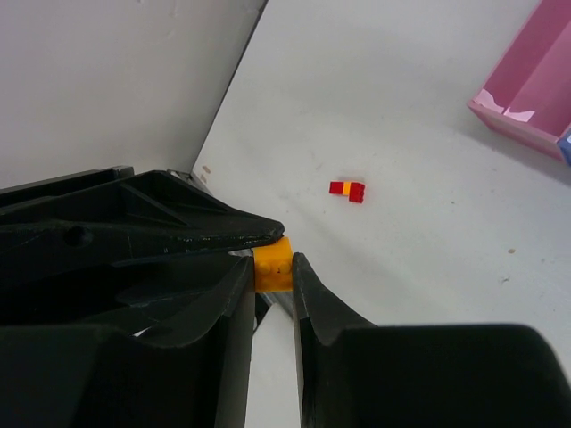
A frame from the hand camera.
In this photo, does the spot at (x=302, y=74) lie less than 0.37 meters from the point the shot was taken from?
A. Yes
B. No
B. No
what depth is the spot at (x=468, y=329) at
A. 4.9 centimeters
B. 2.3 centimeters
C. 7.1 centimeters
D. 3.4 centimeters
D. 3.4 centimeters
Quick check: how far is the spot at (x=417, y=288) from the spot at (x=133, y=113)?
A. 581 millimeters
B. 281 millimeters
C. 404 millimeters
A. 581 millimeters
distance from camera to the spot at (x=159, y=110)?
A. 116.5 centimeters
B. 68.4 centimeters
B. 68.4 centimeters
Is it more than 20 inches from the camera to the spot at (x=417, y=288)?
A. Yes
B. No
B. No
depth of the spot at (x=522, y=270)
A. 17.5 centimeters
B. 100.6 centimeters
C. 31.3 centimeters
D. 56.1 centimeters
C. 31.3 centimeters
